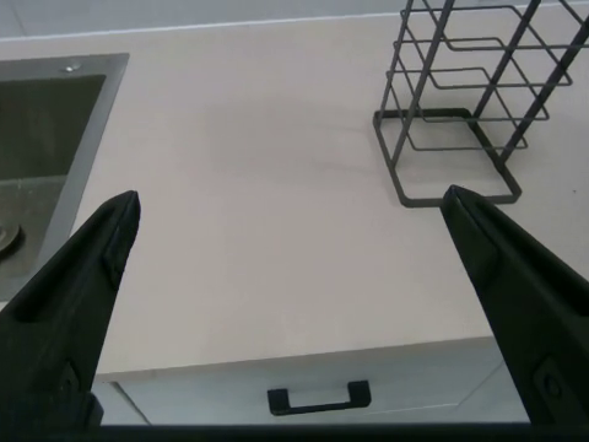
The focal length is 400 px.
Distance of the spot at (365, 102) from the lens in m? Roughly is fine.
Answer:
0.50 m
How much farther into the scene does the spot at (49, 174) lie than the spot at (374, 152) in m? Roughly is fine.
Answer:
0.19 m
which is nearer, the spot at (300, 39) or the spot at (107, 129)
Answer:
the spot at (107, 129)
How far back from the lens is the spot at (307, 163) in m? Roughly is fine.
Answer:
0.42 m
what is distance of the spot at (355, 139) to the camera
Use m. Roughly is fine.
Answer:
0.45 m
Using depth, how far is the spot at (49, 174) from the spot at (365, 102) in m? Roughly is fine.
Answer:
0.50 m
